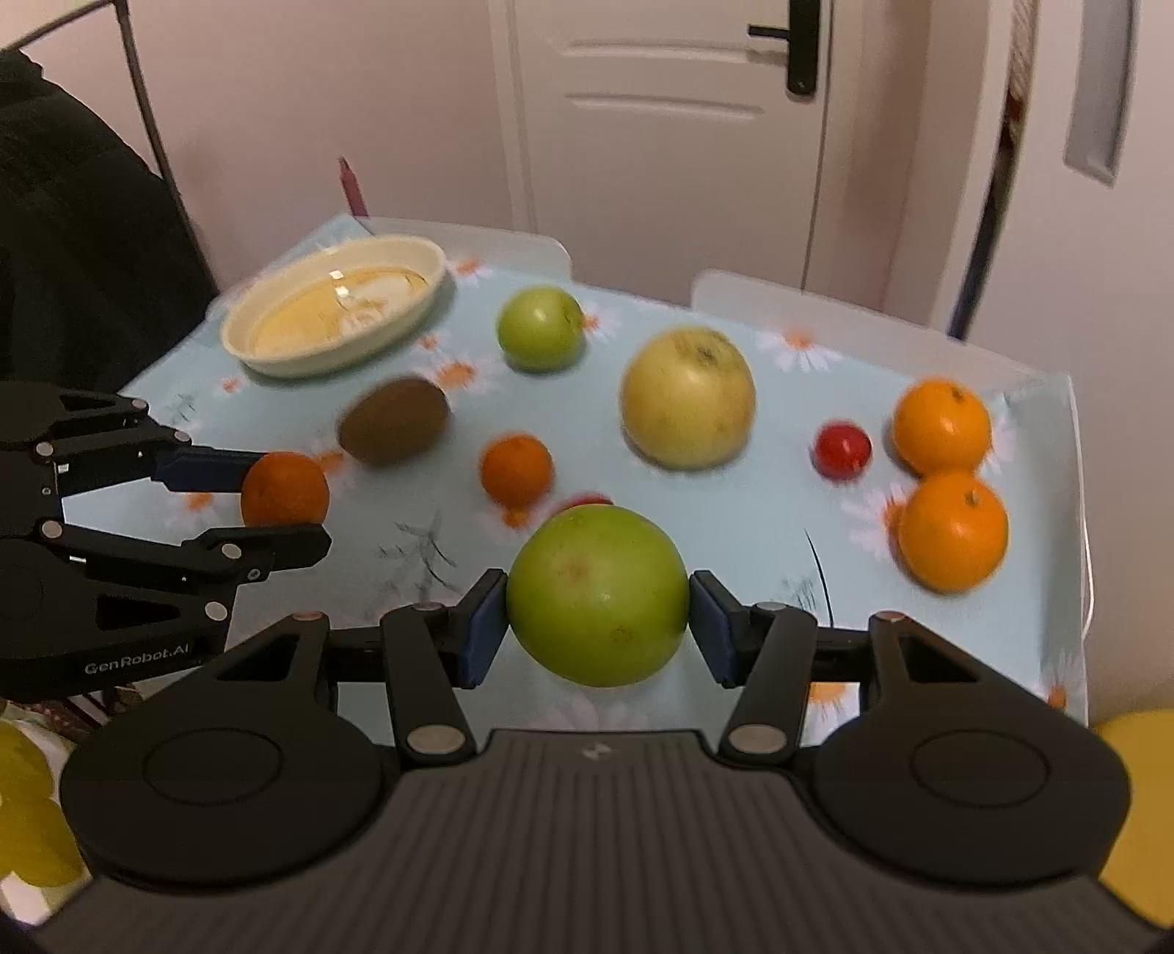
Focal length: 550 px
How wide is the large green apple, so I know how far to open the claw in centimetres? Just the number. 4
